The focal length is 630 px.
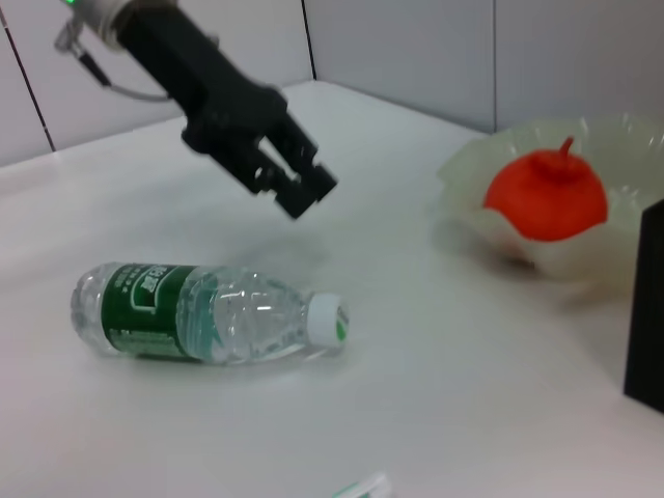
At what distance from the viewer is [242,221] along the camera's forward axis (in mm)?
586

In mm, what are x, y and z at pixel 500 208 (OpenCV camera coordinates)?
(113, -30, 441)

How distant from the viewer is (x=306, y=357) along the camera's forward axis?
39.8 cm

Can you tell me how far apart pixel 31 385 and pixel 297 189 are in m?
0.215

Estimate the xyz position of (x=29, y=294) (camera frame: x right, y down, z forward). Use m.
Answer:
(-0.254, 0.036, 0.520)

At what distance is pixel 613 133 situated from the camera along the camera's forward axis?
52.6 cm

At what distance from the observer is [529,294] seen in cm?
42.5

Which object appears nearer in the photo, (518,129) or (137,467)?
(137,467)

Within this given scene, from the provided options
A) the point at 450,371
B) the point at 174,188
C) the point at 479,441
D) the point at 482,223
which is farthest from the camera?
the point at 174,188

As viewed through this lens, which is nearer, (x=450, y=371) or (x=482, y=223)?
(x=450, y=371)

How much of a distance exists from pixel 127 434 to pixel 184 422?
33 millimetres

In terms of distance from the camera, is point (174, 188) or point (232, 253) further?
point (174, 188)

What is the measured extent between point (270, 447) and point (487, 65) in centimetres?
49.0

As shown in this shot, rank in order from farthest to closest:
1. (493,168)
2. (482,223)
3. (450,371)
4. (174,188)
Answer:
1. (174,188)
2. (493,168)
3. (482,223)
4. (450,371)

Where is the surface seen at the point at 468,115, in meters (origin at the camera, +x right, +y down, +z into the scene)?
(0.149, -0.155, 0.726)

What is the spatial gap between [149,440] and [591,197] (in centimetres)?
32.2

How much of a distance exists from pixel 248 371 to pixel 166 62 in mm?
200

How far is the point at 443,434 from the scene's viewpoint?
1.078 ft

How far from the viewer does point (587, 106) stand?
581 millimetres

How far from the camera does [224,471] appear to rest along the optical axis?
12.87 inches

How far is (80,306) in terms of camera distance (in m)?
0.411

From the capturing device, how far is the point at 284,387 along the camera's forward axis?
0.376 metres

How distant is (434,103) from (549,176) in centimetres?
35.6
